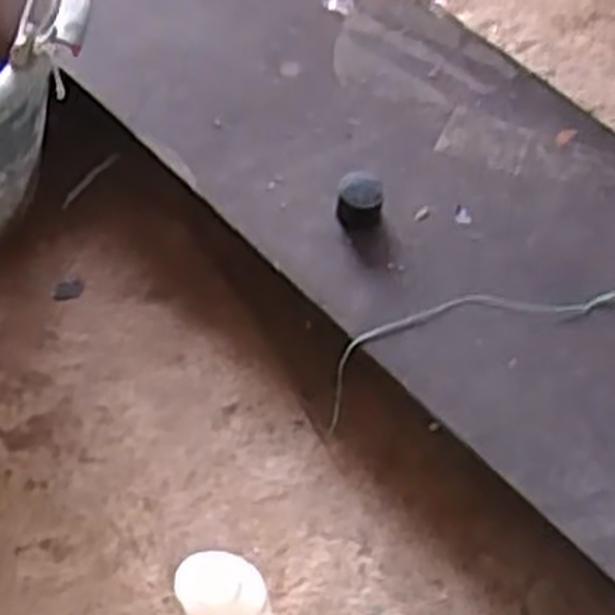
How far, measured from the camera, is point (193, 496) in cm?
52.1

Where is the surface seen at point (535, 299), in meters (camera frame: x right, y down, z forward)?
(0.120, -0.004, 0.529)

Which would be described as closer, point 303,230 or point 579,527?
point 579,527

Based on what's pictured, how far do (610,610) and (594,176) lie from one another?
0.234 meters

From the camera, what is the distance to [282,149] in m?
0.568

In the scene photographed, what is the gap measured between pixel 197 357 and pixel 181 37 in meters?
0.195

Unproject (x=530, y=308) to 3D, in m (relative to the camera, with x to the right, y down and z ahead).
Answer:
(0.117, 0.000, 0.528)

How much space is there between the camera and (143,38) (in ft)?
1.961

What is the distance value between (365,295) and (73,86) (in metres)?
0.209

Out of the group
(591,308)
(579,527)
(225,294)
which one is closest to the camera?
(579,527)

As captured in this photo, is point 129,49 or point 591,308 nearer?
point 591,308

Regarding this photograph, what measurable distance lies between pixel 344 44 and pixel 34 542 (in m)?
0.335

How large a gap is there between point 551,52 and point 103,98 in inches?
12.27

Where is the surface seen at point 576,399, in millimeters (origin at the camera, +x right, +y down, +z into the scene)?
(134, 46, 501)

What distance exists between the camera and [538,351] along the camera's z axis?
20.23 inches

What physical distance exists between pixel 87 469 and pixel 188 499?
56 mm

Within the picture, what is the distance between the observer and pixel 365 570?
505 mm

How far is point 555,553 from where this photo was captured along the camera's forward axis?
20.27 inches

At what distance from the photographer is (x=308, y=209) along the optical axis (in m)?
0.546

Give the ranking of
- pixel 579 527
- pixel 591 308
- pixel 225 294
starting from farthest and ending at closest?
pixel 225 294 → pixel 591 308 → pixel 579 527

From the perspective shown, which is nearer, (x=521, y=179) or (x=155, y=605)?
(x=155, y=605)

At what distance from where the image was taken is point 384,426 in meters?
0.538

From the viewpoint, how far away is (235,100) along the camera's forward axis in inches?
22.74
